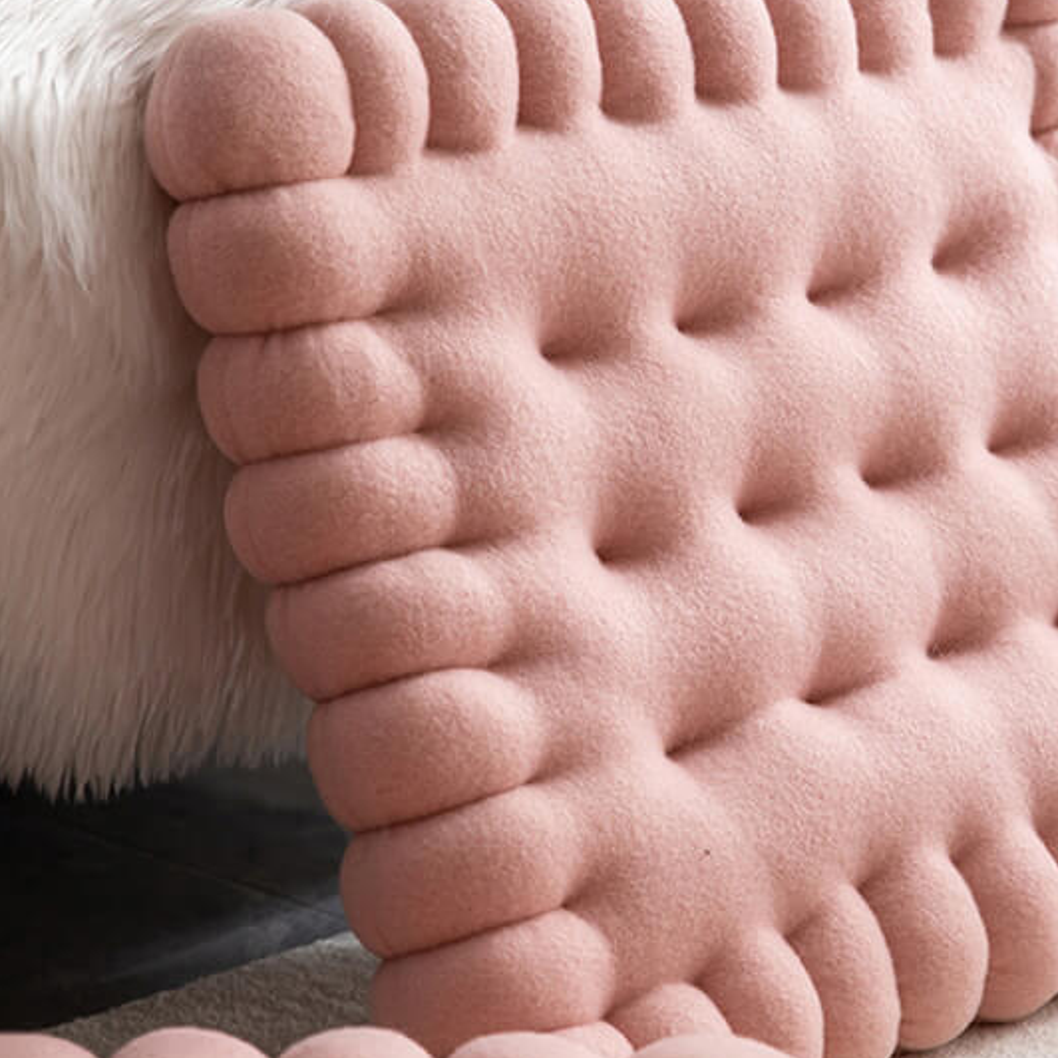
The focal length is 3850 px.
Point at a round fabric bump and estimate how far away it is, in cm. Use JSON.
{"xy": [249, 106], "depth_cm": 141.7}
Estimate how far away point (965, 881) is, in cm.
154.0
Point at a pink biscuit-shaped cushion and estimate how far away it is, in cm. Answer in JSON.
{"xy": [744, 486], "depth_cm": 152.8}
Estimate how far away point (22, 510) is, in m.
1.456
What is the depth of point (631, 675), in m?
1.465
